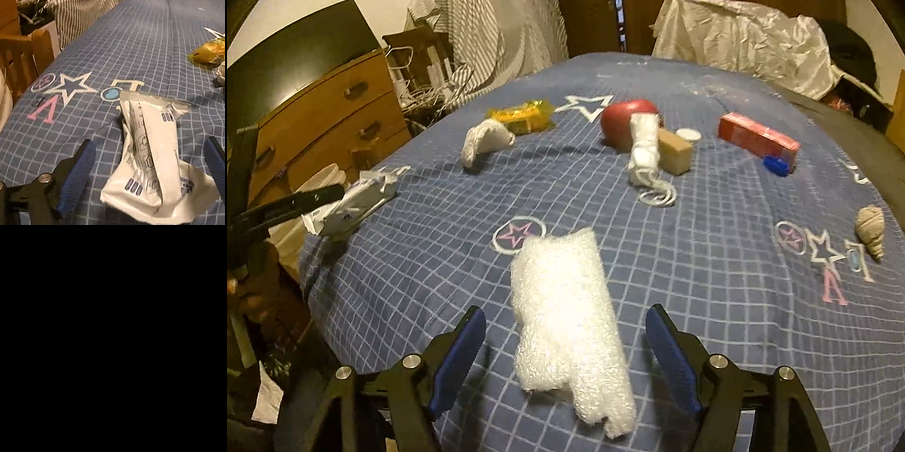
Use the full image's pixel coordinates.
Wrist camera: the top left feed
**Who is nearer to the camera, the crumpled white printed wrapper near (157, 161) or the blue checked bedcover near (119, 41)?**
crumpled white printed wrapper

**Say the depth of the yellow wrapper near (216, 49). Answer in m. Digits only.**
0.265

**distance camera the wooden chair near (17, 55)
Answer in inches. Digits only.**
14.3

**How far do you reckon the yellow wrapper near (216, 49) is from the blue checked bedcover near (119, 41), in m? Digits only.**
0.181

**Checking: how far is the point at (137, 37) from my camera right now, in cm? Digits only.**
33.5

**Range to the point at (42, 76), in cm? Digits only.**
26.5

